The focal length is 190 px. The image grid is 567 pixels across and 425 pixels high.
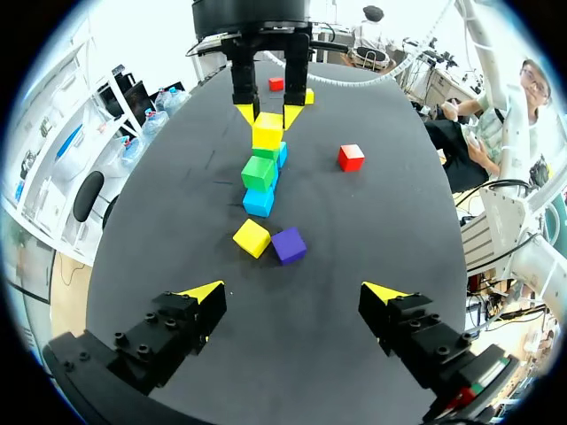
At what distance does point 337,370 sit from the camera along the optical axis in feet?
0.516

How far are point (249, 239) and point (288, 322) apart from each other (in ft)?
0.346

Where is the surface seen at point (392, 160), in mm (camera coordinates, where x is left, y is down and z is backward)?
(-185, -102, -295)

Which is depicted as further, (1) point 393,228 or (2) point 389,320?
(1) point 393,228

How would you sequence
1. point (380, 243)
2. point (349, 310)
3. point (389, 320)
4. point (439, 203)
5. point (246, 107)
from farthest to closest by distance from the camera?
point (439, 203) → point (380, 243) → point (349, 310) → point (246, 107) → point (389, 320)

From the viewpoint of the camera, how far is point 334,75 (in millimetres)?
474

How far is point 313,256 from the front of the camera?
223mm

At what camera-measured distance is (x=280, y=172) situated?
281 mm

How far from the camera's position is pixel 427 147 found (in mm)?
320

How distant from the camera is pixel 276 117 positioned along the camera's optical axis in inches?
7.26

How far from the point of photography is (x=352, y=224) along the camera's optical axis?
0.789 ft

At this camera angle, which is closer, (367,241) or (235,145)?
(367,241)

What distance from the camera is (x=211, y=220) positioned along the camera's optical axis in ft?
0.806

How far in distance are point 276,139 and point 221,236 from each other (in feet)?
0.467

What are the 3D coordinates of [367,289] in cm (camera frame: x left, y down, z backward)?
(-4.3, 4.1, -9.4)

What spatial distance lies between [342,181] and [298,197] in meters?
0.074

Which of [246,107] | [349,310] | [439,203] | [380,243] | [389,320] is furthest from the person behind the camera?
[439,203]

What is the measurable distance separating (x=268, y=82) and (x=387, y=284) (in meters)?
0.566

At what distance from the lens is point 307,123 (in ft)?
1.108

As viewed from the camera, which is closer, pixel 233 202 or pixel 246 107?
pixel 246 107

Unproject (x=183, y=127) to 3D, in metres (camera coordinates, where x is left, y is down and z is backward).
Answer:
(0.261, -0.216, -0.357)

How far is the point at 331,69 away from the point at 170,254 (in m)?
0.723

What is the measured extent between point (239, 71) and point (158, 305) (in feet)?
0.631
